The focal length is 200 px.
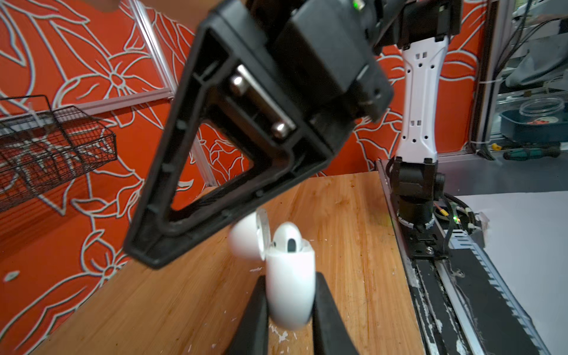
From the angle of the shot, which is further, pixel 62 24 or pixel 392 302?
pixel 62 24

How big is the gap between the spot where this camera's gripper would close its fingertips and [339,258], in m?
0.356

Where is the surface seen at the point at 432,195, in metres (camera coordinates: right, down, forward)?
(0.263, 0.043, 0.365)

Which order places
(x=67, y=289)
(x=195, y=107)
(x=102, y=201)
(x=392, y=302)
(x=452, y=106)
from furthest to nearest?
(x=452, y=106), (x=102, y=201), (x=67, y=289), (x=392, y=302), (x=195, y=107)

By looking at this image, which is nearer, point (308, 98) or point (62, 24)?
point (308, 98)

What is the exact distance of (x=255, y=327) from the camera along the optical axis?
0.065m

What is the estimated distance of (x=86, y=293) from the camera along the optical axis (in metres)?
0.509

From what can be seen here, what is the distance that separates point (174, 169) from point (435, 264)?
0.445 meters

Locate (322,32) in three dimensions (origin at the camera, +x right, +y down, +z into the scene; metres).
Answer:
(0.011, -0.041, 0.064)

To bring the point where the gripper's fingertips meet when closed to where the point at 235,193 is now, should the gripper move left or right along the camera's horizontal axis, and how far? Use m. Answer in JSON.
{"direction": "left", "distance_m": 0.021}

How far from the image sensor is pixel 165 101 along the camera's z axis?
77.8 cm

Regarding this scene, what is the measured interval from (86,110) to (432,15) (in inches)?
31.33

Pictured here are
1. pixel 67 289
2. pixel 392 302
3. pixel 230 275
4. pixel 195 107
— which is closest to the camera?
pixel 195 107

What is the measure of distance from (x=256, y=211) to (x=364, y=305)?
33.3 cm

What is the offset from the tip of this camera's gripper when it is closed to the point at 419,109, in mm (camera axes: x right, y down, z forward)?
(222, -148, 241)

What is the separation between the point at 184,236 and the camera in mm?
76

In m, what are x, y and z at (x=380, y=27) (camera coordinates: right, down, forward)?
(0.054, -0.078, 0.116)

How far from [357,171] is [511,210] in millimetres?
417

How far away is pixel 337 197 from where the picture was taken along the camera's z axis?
0.594 m

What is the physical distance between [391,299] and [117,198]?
742 millimetres

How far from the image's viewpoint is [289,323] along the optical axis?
0.074 meters

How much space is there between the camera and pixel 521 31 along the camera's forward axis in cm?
48.2

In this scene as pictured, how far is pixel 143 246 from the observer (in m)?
0.071

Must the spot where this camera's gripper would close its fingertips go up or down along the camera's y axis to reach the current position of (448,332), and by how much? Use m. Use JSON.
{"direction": "down", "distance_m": 0.157}

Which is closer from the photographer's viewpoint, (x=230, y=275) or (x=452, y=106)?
(x=230, y=275)

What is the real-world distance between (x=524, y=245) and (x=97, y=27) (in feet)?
3.676

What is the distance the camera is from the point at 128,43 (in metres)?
0.660
